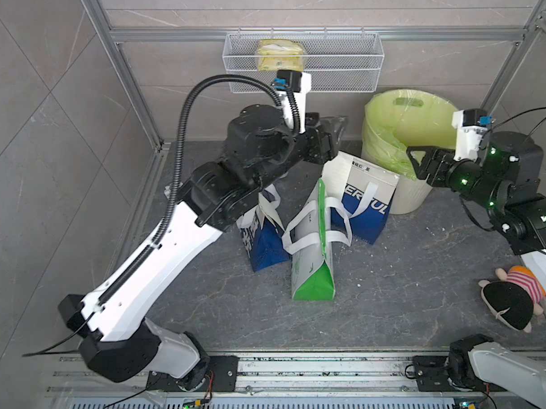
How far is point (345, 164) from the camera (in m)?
0.839
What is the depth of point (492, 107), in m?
1.125
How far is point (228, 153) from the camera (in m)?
0.435
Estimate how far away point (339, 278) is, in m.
0.902
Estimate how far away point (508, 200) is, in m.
0.475
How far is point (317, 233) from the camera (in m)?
0.709
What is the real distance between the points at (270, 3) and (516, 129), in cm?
84.1
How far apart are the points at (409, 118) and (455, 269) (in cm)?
44.9
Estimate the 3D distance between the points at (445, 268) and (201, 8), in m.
0.988
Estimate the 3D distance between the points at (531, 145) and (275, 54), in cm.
64.5
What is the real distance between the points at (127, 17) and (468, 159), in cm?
93.5
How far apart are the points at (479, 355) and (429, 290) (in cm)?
25.8
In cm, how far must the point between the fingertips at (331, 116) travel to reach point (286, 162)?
15.5
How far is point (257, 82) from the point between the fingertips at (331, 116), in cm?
17.5
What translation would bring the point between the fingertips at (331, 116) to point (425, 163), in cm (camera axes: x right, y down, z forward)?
16.8, 8.3, 0.3
